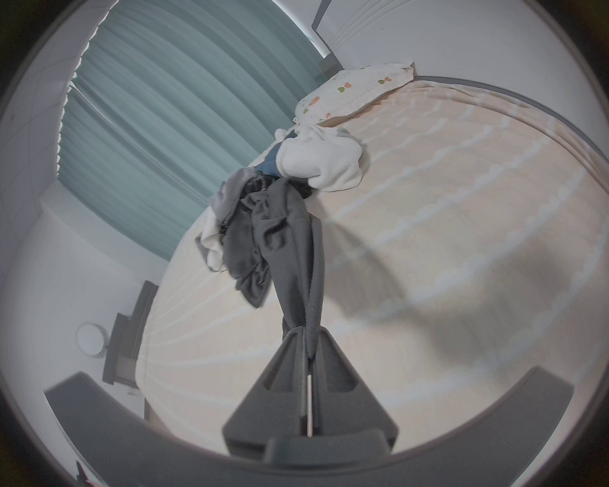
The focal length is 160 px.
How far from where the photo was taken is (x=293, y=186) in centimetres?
31.8

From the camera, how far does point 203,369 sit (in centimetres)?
25.8

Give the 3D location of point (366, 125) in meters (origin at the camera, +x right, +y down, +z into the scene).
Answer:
(0.161, -0.303, 0.349)

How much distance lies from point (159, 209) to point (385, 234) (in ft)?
7.95

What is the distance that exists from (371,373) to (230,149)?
5.535ft

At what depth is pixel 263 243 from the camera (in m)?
0.23

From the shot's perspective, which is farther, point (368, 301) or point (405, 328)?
point (368, 301)

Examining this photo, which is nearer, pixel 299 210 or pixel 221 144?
pixel 299 210

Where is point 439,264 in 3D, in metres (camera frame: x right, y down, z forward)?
(0.128, 0.020, 0.128)

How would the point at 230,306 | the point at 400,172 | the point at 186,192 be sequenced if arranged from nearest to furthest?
the point at 400,172 < the point at 230,306 < the point at 186,192

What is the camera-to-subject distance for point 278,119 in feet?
3.79

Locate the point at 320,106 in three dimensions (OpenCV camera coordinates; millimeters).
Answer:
(55, -442, 432)

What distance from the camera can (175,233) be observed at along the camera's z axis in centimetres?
194.2

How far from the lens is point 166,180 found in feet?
4.53

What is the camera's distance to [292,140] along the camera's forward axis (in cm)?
27.6

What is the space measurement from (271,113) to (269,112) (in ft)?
0.07

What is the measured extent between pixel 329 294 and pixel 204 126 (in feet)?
5.44

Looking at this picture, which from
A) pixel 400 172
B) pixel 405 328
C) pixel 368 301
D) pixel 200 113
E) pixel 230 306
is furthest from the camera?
pixel 200 113

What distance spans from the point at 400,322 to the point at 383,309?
0.071ft

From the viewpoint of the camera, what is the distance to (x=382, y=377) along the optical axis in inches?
4.33

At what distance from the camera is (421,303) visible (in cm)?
12.3

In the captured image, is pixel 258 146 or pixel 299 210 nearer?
pixel 299 210

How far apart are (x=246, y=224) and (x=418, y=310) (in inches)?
13.66
